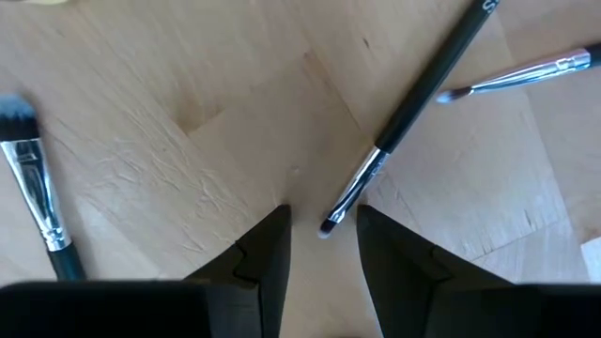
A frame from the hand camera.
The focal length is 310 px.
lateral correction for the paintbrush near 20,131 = left
